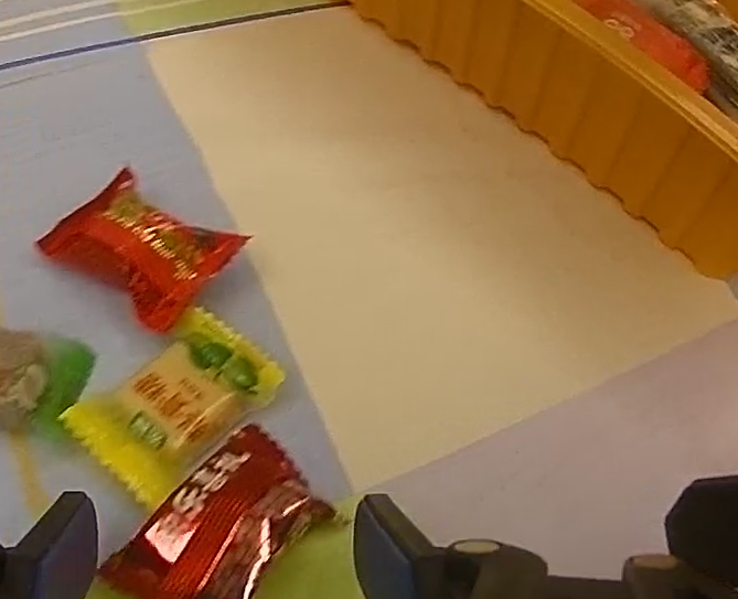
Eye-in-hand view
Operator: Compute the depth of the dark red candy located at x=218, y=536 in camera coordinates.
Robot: The camera's distance to the dark red candy located at x=218, y=536 comes out to 16.3 cm.
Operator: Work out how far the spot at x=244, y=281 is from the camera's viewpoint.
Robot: The estimated depth of the spot at x=244, y=281 from the camera is 21.8 cm.
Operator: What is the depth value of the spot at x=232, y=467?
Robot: The range from the camera to the spot at x=232, y=467 is 17.4 cm.
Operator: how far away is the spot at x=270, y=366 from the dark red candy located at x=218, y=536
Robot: Straight-line distance, the dark red candy located at x=218, y=536 to the spot at x=270, y=366: 4.5 cm.
